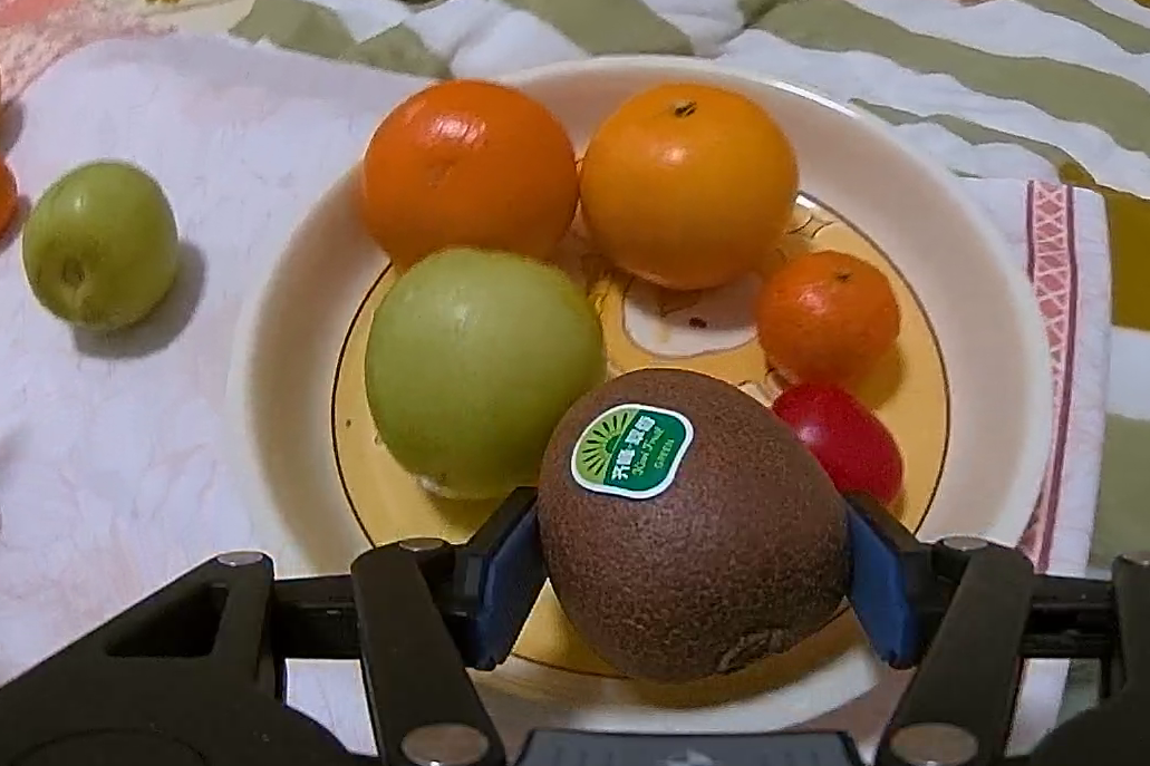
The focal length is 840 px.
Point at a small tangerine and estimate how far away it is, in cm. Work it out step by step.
Location: (829, 314)
Opposite edges: (755, 310), (900, 328)
Apparent span = √((900 - 755)² + (328 - 310)²) = 146 px
Actual span ≈ 3.7 cm
Depth = focal length × actual span / apparent span = 840 × 3.7 / 146 = 21.3 cm
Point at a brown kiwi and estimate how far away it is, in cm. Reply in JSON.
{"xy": [693, 532], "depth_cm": 11.4}
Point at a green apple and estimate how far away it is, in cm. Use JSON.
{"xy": [484, 387], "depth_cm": 16.6}
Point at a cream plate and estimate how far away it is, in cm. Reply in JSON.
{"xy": [284, 336], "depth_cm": 19.6}
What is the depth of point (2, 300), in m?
0.229
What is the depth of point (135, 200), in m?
0.207
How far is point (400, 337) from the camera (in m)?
0.172
